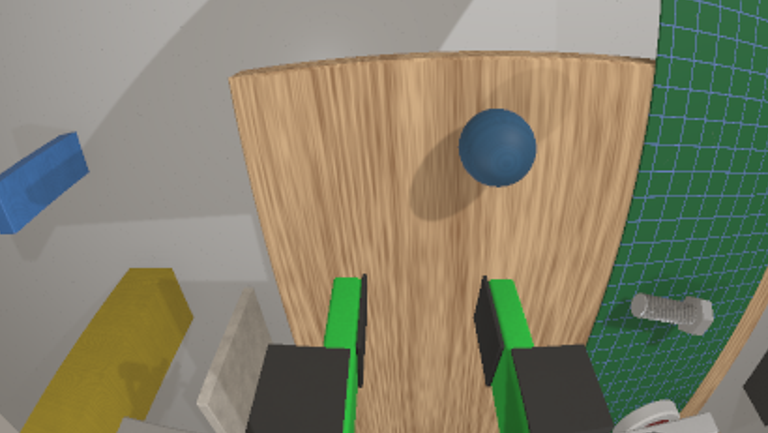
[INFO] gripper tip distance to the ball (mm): 116
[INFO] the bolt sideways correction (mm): 228 right
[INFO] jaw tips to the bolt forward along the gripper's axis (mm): 115
